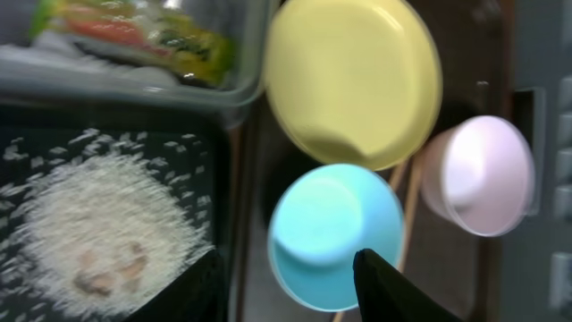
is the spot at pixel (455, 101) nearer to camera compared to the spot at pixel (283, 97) No.
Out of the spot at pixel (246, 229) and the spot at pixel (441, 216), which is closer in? The spot at pixel (246, 229) is closest.
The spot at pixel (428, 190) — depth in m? The depth is 0.299 m.
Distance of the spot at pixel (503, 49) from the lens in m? That's 0.359 m.
